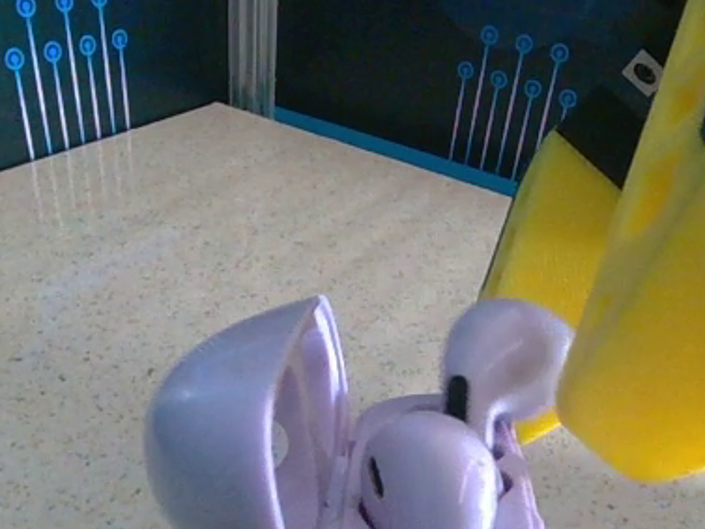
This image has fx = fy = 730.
Guess how far pixel <517, 204> is from the lens.
16.4 cm
Of the two, pixel <410, 451> and pixel <66, 40>, which is closest to the camera?
pixel <410, 451>
How far is pixel <517, 204> away from pixel <410, 451>?
10.9 cm
Who's farther from the camera here, pixel <455, 152> or pixel <58, 32>?
pixel <455, 152>
What's the camera's distance to pixel <288, 404>?
7.5 cm
